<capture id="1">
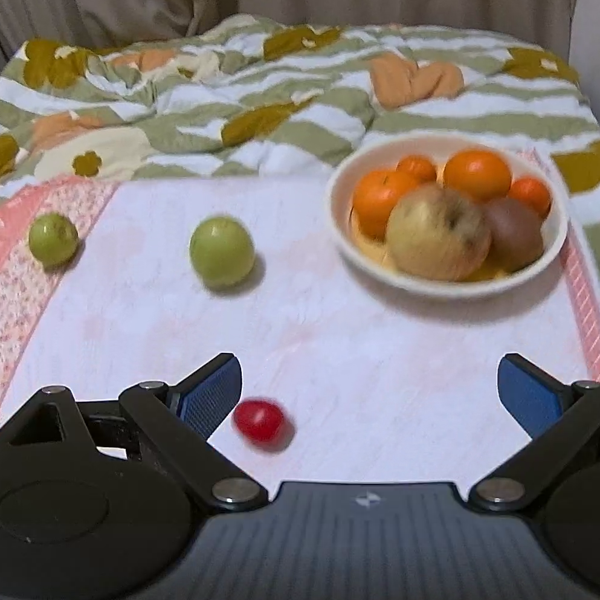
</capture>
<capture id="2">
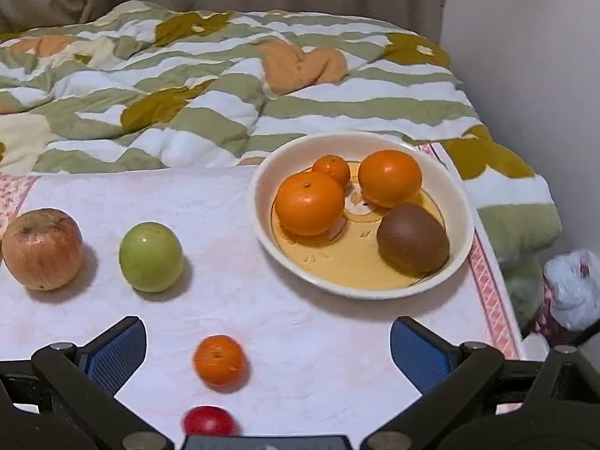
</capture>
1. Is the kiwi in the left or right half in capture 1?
Right
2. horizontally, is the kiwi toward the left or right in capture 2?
Right
